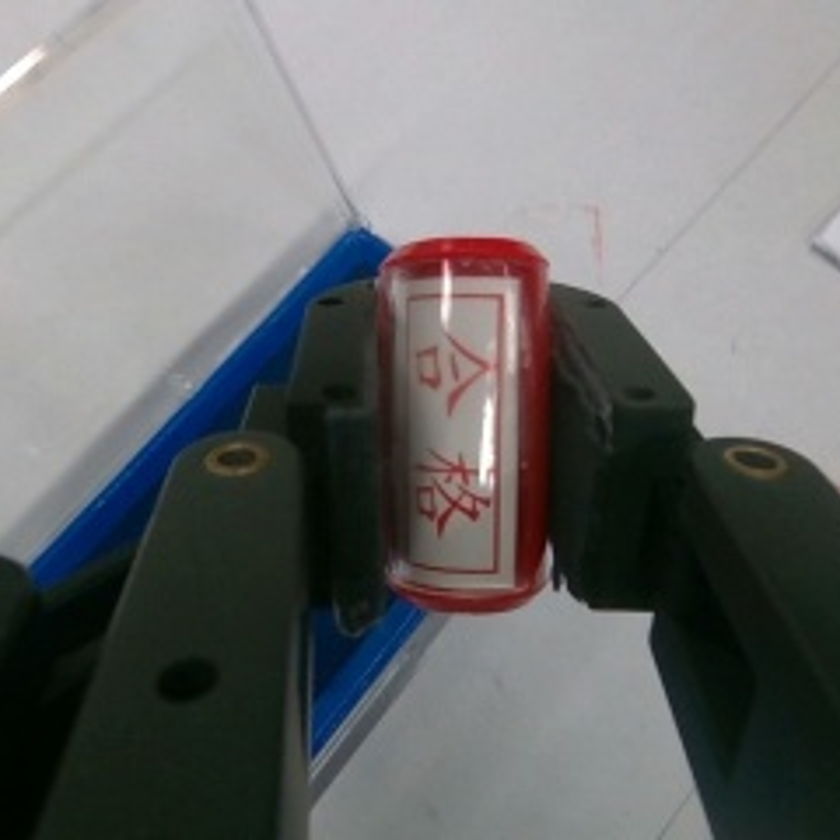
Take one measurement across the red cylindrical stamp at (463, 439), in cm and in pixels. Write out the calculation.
Actual size ≈ 4.7 cm
Edge pixels: (463, 239), (463, 610)
Size in the image = 610 - 239 = 371 px
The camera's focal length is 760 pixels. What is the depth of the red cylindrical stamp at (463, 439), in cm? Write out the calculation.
Distance from the camera = focal length · actual size / size in the image = 760 · 4.7 / 371 = 9.6 cm
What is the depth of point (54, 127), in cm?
24.7
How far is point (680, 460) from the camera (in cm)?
8.4
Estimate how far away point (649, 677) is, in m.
0.19
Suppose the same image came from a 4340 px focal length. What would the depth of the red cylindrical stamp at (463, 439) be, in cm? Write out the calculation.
Distance from the camera = focal length · actual size / size in the image = 4340 · 4.7 / 371 = 55.0 cm
